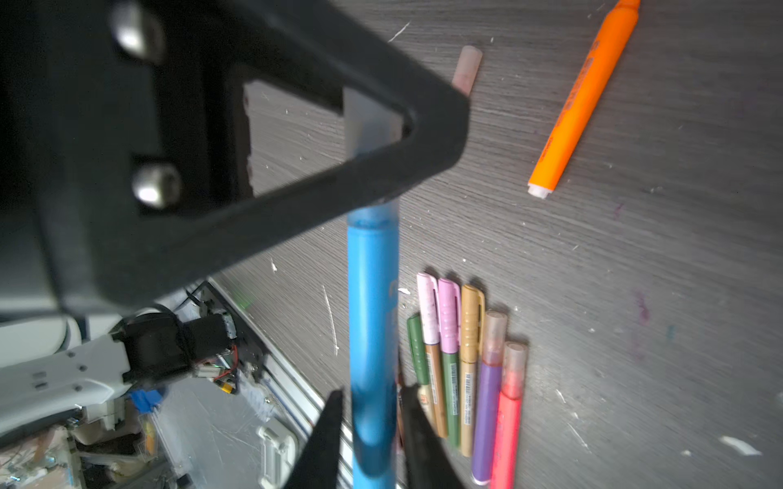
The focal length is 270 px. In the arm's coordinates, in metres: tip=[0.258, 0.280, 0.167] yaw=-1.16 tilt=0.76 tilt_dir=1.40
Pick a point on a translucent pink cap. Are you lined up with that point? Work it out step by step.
Translucent pink cap: pixel (515, 357)
Where the gripper would land, going straight down: (494, 303)
Offset right in the image ≈ 0.019 m
Offset up in the image ≈ -0.032 m
Image right, in the arm's axes = (cos(yaw), sin(yaw)) = (cos(-1.16), sin(-1.16)) = (0.399, -0.917)
Image up, in the arm's axes = (-sin(yaw), cos(yaw)) = (0.917, 0.399)
Move = offset right · image right + offset up · image up = 0.019 · (0.399, -0.917) + (-0.032) · (0.917, 0.399) = (-0.022, -0.030) m
New position = tip + move = (0.258, 0.280) + (-0.022, -0.030) = (0.236, 0.250) m
Distance to move = √((-0.022)² + (-0.030)²) = 0.037 m
Lined up (within 0.02 m)? 0.037 ≥ 0.02, so no
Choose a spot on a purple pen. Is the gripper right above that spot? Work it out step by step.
Purple pen: pixel (493, 335)
Where the gripper would land, going straight down: (494, 303)
Offset right in the image ≈ 0.003 m
Offset up in the image ≈ -0.020 m
Image right, in the arm's axes = (cos(yaw), sin(yaw)) = (cos(-1.16), sin(-1.16)) = (0.399, -0.917)
Image up, in the arm's axes = (-sin(yaw), cos(yaw)) = (0.917, 0.399)
Move = offset right · image right + offset up · image up = 0.003 · (0.399, -0.917) + (-0.020) · (0.917, 0.399) = (-0.017, -0.011) m
New position = tip + move = (0.258, 0.280) + (-0.017, -0.011) = (0.241, 0.269) m
Distance to move = √((-0.017)² + (-0.011)²) = 0.02025 m
Lined up (within 0.02 m)? 0.02025 ≥ 0.02, so no
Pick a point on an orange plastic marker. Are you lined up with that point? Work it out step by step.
Orange plastic marker: pixel (621, 19)
Where the gripper would land, going straight down: (494, 303)
Offset right in the image ≈ 0.065 m
Offset up in the image ≈ 0.159 m
Image right, in the arm's axes = (cos(yaw), sin(yaw)) = (cos(-1.16), sin(-1.16)) = (0.399, -0.917)
Image up, in the arm's axes = (-sin(yaw), cos(yaw)) = (0.917, 0.399)
Move = offset right · image right + offset up · image up = 0.065 · (0.399, -0.917) + 0.159 · (0.917, 0.399) = (0.172, 0.004) m
New position = tip + move = (0.258, 0.280) + (0.172, 0.004) = (0.430, 0.284) m
Distance to move = √(0.172² + 0.004²) = 0.172 m
Lined up (within 0.02 m)? 0.172 ≥ 0.02, so no
